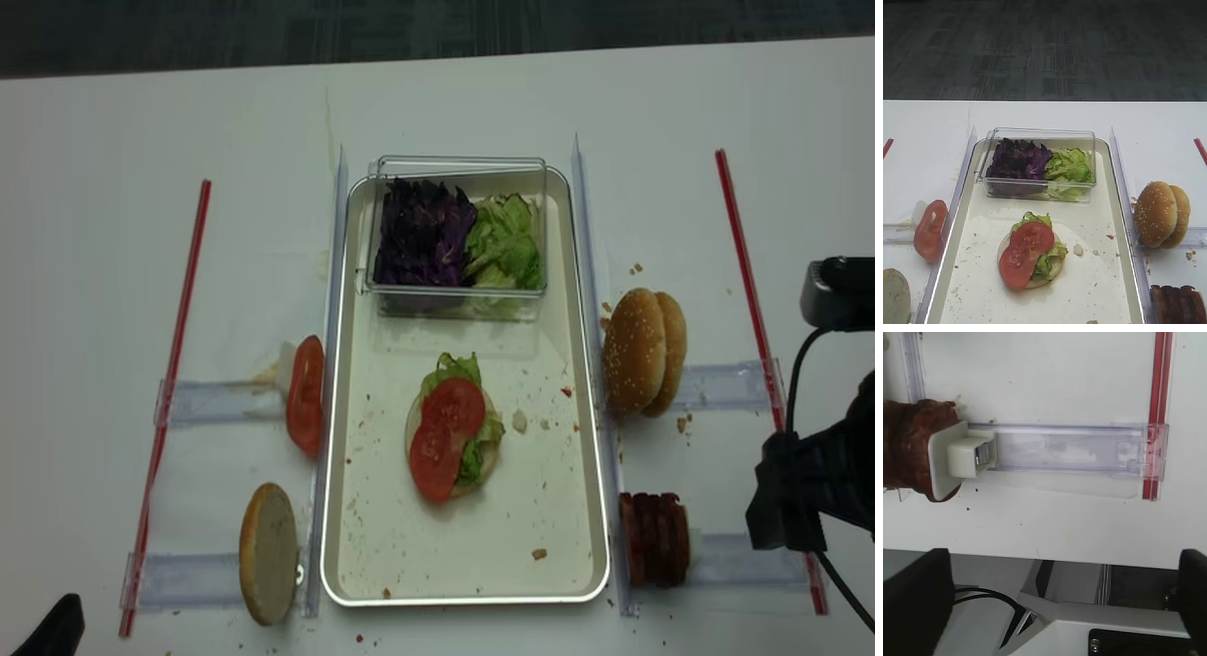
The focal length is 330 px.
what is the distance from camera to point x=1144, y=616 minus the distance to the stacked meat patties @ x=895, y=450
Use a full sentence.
From the camera, point x=1144, y=616 is more distant than the stacked meat patties @ x=895, y=450 by 63 mm.

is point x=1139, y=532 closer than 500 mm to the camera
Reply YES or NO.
YES

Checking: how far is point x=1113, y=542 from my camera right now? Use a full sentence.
Relative to the camera, point x=1113, y=542 sits at a depth of 251 mm.

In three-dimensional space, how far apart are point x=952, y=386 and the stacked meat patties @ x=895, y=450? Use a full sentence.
The actual distance between point x=952, y=386 and the stacked meat patties @ x=895, y=450 is close to 67 mm.

